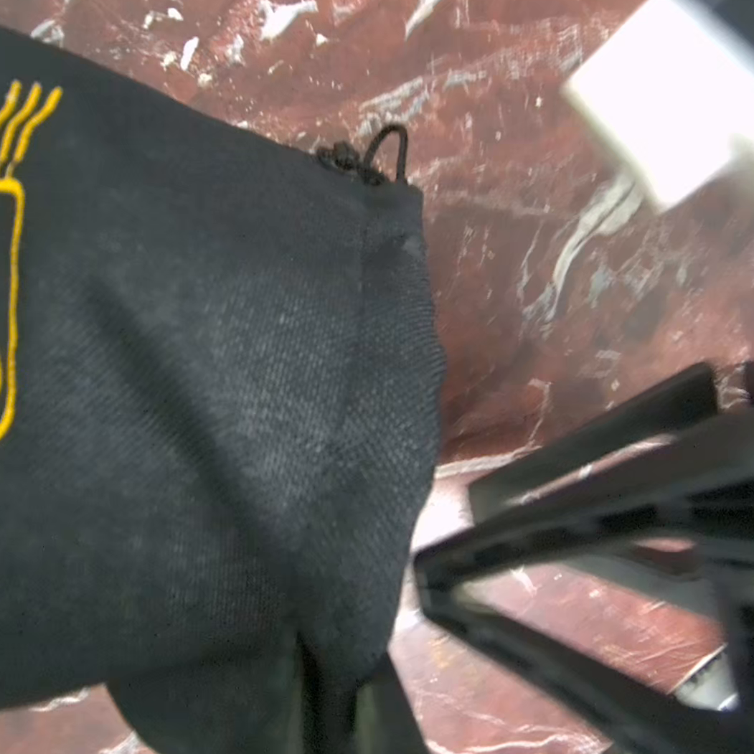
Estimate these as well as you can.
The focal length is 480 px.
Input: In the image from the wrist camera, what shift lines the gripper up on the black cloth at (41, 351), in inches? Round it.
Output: Translate 3 in to the left and 1 in up.
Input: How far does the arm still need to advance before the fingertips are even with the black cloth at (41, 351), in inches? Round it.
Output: It's 2 in.
